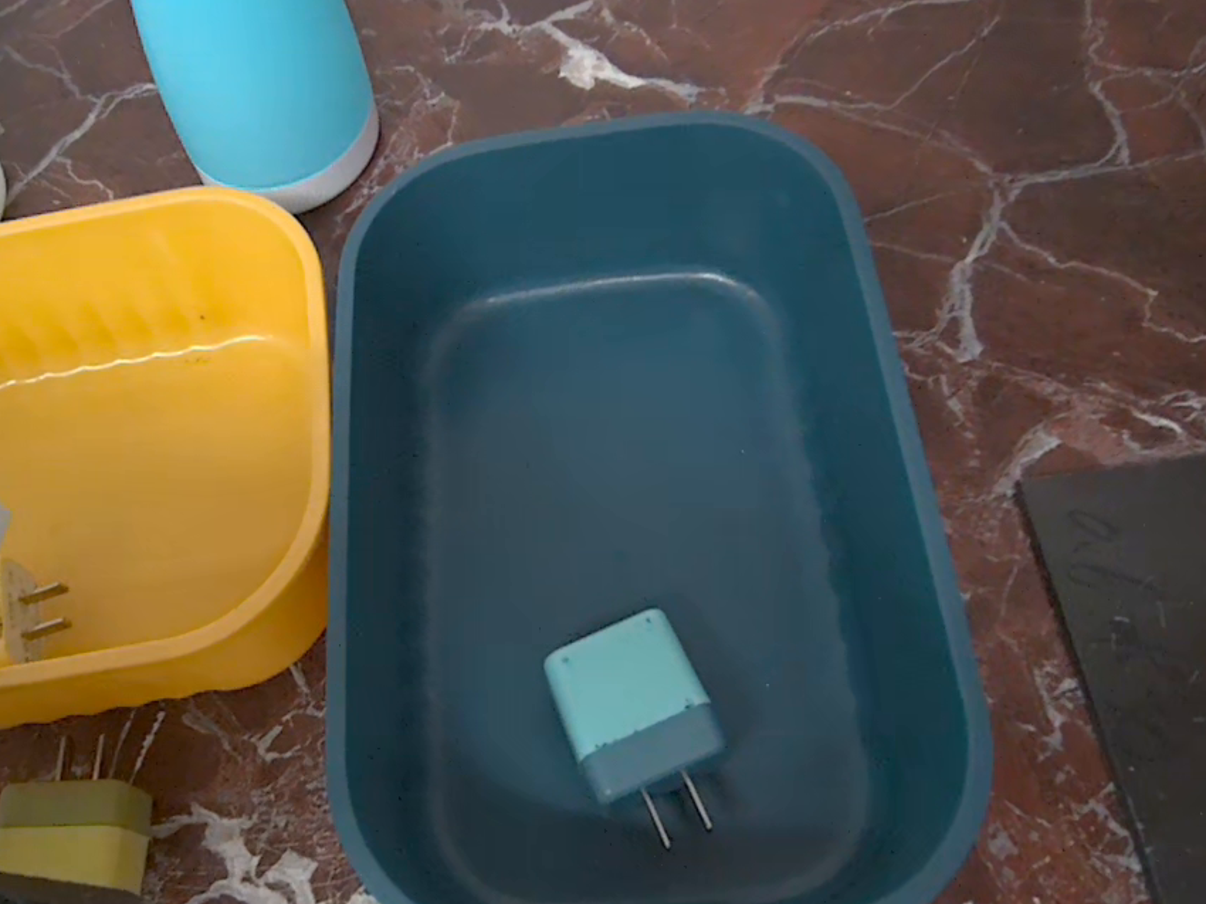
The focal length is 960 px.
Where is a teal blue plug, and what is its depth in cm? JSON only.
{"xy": [632, 698], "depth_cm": 28.0}
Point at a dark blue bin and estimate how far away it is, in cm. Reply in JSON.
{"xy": [622, 403], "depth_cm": 35.0}
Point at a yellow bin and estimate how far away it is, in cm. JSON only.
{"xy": [101, 349], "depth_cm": 38.2}
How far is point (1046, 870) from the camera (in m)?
0.276
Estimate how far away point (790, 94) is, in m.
0.406
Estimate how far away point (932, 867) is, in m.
0.219
